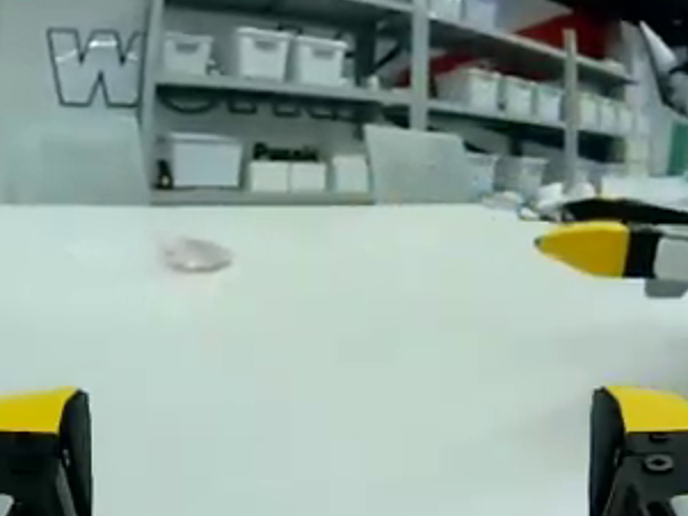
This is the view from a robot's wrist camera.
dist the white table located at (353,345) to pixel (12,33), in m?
2.86
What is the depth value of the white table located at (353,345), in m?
0.33
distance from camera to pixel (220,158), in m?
2.48
